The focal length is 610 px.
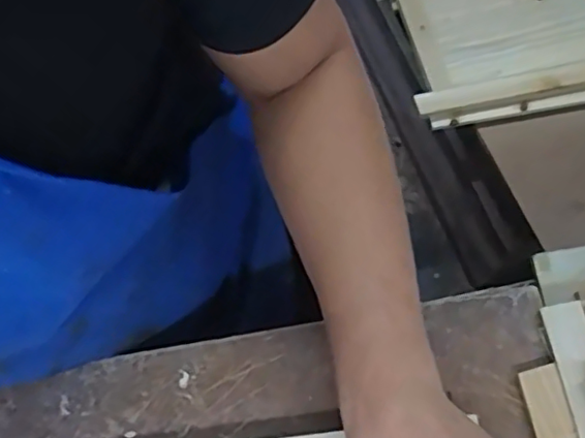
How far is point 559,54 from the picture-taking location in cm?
76.2

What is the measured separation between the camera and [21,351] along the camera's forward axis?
369 mm

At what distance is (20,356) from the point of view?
37.3 centimetres

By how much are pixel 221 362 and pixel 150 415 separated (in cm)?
5.6

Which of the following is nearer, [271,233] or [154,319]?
[154,319]

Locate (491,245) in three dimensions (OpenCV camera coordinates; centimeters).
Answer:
(31.5, 4.1, 92.9)

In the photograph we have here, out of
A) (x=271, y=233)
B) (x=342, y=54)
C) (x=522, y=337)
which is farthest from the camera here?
(x=271, y=233)

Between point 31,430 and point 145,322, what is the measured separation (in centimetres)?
9.7

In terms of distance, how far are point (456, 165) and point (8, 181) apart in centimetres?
78.9

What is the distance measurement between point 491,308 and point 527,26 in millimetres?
524

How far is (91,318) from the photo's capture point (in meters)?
0.40

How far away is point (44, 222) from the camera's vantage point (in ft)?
0.92

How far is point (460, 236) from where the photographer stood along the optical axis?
40.90 inches

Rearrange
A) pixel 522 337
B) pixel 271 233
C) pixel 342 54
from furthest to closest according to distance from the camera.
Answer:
pixel 271 233 → pixel 522 337 → pixel 342 54

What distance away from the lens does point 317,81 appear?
36.6cm

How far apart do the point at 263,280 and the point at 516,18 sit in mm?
534

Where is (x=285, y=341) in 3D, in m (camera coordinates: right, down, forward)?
(-0.003, 0.084, 0.426)

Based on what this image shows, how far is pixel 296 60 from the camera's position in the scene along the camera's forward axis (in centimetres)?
34.3

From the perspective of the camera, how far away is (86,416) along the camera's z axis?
0.43 metres

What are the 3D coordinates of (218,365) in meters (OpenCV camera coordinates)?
(-0.048, 0.099, 0.425)

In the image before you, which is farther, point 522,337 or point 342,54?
point 522,337

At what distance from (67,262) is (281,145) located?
0.14 metres
